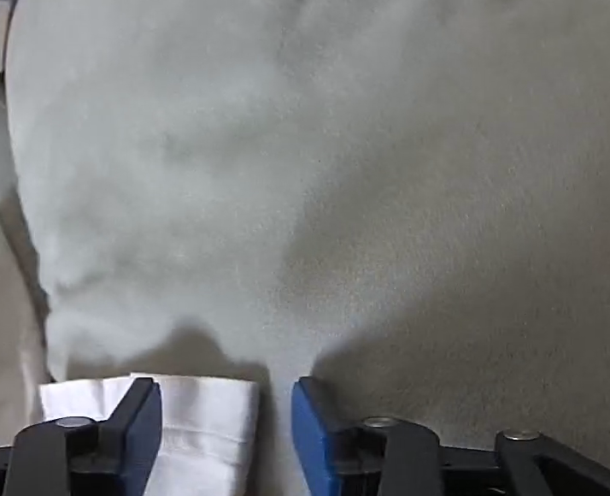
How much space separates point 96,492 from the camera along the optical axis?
86mm

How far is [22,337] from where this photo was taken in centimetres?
37.6

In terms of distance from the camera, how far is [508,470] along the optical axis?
3.25 inches

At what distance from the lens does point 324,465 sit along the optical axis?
0.099 metres

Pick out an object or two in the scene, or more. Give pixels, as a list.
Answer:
- big grey cushion (384, 97)

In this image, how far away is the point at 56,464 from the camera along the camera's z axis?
0.079 m

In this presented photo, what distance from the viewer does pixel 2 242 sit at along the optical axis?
45.5 centimetres

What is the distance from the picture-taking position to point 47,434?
0.087 meters
